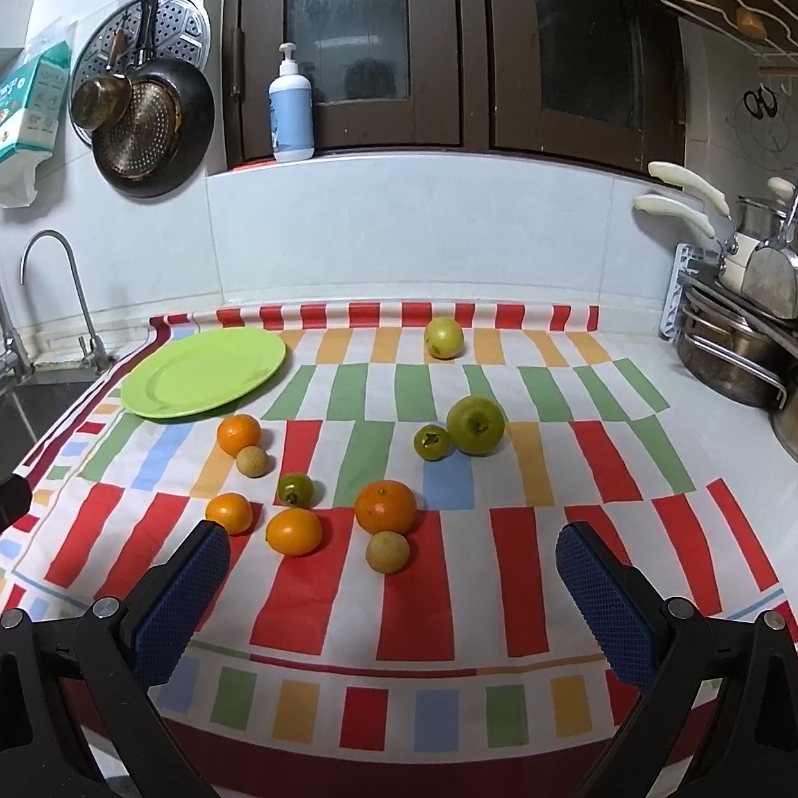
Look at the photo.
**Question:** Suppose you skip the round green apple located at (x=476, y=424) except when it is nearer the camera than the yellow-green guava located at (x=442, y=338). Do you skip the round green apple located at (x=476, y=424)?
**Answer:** no

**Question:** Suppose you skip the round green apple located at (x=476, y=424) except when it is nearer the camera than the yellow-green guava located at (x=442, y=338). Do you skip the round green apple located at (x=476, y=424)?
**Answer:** no

